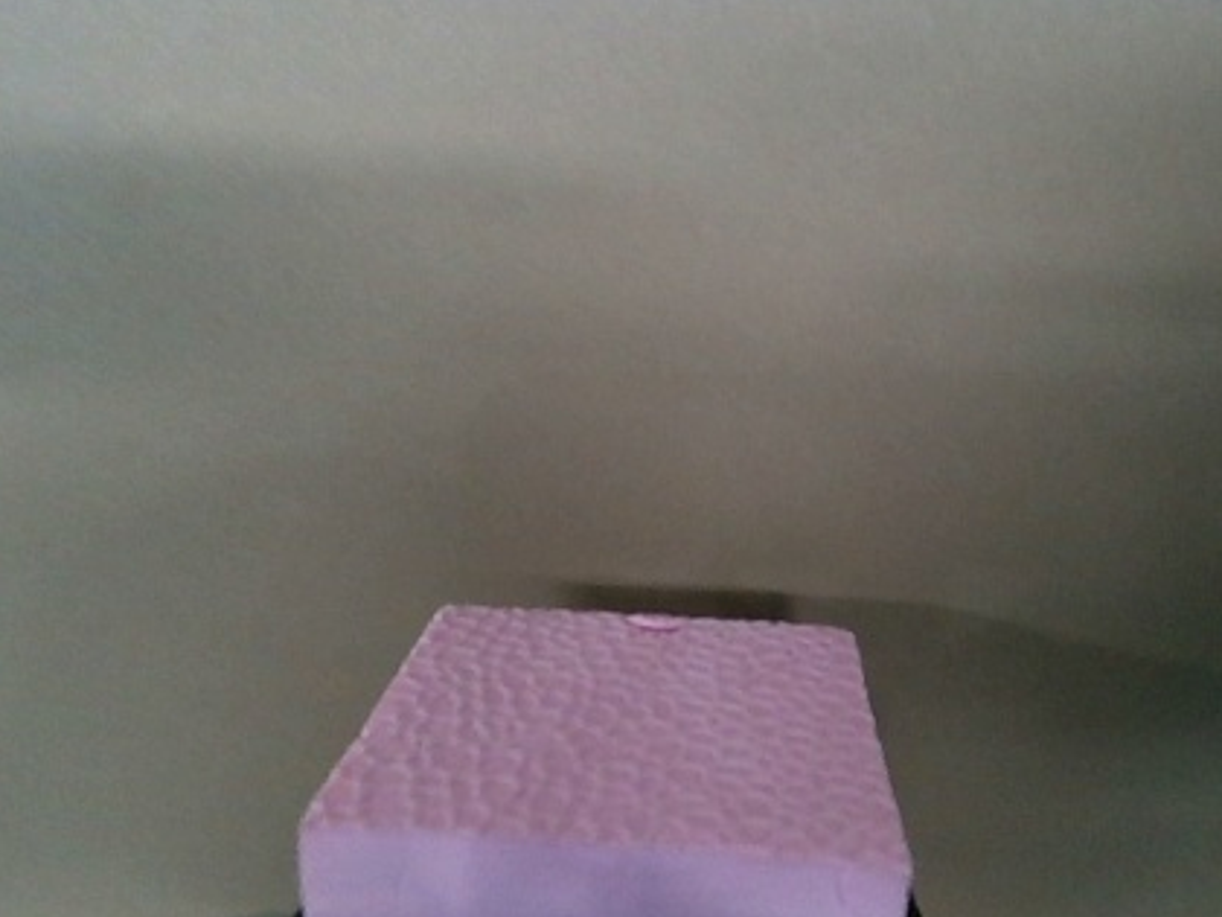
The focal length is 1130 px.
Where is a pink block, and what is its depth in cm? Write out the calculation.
Pixel: (609, 857)
Opposite edges: (303, 877), (908, 884)
Span in the image = sqrt((908 - 303)^2 + (884 - 877)^2) = 605 px
Physical span ≈ 5.8 cm
Depth = focal length * physical span / span in the image = 1130 * 5.8 / 605 = 10.8 cm
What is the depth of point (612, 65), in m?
0.15
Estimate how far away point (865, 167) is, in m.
0.16
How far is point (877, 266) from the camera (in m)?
0.16
